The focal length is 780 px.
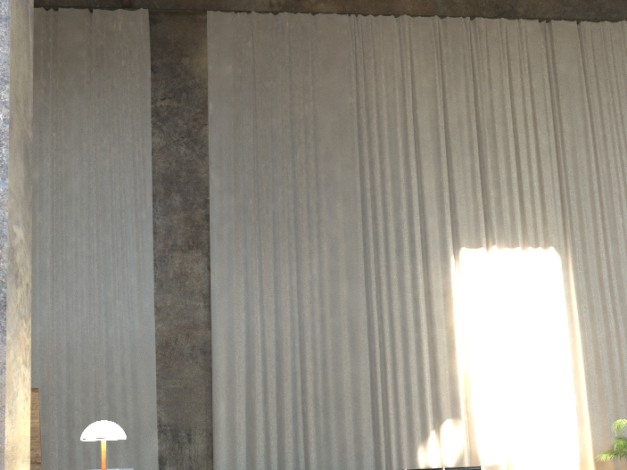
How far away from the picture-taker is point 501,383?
12.8m

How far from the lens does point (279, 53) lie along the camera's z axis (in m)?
13.9

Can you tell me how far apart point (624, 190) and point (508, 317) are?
3227 mm

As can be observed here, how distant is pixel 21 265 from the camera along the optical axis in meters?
4.26

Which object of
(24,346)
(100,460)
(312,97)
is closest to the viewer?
(24,346)

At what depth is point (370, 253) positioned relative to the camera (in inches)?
515

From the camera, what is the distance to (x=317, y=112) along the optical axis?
13.7 meters

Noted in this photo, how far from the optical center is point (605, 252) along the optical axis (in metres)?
13.8

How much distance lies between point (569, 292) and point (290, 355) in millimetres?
4916

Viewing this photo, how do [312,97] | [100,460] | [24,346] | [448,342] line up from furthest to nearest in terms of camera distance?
[312,97] > [448,342] > [100,460] > [24,346]

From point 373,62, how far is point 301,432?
6508 mm

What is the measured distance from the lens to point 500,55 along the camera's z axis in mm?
14539

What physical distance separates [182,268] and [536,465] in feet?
21.6

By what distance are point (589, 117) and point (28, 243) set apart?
12.1 m

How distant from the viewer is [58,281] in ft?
40.2

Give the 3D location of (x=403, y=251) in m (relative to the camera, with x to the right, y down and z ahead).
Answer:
(1.50, 0.28, 13.21)

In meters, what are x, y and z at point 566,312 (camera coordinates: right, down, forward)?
(4.29, 1.33, 13.39)

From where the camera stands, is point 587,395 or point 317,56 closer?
point 587,395

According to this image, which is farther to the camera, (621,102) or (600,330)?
(621,102)

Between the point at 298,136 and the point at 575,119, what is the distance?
4.99 meters

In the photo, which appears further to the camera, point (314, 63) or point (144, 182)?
point (314, 63)

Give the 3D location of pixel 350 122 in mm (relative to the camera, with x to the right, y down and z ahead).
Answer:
(632, -1887, 13771)

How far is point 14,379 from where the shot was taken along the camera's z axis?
155 inches
